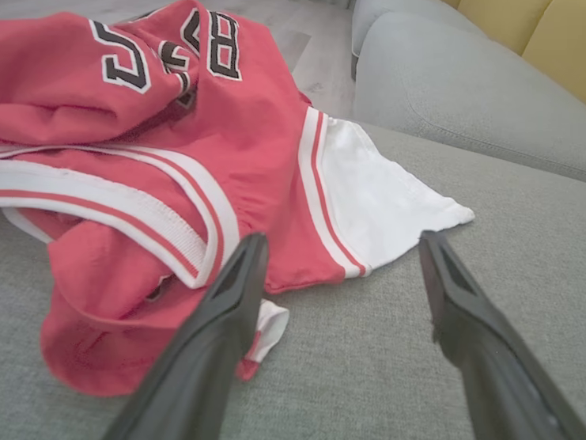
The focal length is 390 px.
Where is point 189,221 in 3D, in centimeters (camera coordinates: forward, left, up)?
(17.7, 4.5, -0.1)

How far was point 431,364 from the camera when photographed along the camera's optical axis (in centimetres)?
17.9

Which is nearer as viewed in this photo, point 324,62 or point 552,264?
point 552,264

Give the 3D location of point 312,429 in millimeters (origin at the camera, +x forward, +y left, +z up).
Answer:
(152, -8, -82)

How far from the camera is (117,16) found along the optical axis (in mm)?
1710

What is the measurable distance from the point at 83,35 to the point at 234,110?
0.082 metres

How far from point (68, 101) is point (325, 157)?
15.2cm

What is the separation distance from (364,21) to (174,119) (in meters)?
1.693

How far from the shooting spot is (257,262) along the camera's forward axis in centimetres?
9.6

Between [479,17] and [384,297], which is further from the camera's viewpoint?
[479,17]

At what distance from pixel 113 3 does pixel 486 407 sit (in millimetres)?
2222

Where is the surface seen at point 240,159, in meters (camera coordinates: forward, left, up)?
(0.211, 0.027, 0.032)

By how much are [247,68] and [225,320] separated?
21.3 centimetres

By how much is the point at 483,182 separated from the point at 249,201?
242 millimetres

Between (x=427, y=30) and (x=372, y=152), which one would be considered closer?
(x=372, y=152)

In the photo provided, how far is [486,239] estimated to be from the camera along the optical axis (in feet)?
0.854

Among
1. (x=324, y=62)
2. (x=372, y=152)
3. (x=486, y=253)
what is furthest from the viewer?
(x=324, y=62)

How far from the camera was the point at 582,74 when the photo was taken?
1028 mm

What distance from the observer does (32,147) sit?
202 mm

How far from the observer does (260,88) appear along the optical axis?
0.800 feet

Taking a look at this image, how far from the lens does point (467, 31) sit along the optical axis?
1352 mm

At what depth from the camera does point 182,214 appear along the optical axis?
177 millimetres

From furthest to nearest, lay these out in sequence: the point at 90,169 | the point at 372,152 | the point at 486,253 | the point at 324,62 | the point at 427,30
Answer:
the point at 324,62 → the point at 427,30 → the point at 372,152 → the point at 486,253 → the point at 90,169
